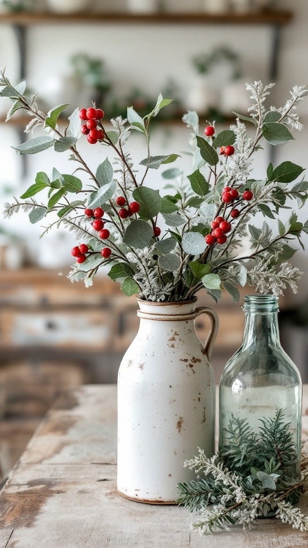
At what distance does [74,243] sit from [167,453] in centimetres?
226

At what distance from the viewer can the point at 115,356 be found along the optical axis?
2797 mm

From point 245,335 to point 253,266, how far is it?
0.09 metres

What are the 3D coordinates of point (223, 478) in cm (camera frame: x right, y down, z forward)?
(8, 24, 71)

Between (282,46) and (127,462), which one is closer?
(127,462)

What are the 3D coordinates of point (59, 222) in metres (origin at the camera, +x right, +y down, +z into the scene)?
(-0.11, -0.06, 0.71)

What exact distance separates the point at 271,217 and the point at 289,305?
2094 mm

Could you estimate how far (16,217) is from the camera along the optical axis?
9.91 feet

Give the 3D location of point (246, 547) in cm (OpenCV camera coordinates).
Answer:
(10, 30, 67)

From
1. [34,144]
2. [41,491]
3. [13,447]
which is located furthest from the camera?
[13,447]

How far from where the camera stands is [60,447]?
3.38 ft

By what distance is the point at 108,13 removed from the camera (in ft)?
8.79

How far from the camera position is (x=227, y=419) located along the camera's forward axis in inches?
30.8

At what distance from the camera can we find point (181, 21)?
8.83 feet

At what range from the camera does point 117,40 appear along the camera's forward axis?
2881 mm

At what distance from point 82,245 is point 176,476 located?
32 centimetres

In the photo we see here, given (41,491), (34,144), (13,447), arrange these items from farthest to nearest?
(13,447) > (41,491) > (34,144)

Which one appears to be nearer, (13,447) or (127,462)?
(127,462)

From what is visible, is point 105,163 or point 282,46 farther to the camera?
point 282,46

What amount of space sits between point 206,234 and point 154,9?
2.31m

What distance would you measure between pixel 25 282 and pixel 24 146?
79.2 inches

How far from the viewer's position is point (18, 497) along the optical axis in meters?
0.81

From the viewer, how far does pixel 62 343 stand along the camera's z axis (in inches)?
104
